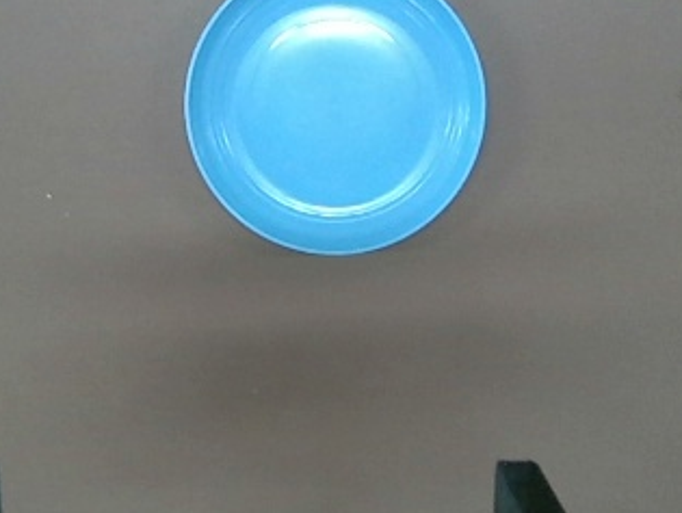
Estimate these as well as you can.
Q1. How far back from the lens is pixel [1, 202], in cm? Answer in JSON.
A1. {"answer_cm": 58}

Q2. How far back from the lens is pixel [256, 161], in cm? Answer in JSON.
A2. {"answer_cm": 57}

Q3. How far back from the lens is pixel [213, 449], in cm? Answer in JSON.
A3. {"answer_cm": 63}

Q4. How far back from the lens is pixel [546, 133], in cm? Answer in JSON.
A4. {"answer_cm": 57}

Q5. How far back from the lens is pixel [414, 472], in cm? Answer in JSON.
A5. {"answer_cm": 63}

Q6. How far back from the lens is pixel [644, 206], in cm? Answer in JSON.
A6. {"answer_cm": 59}

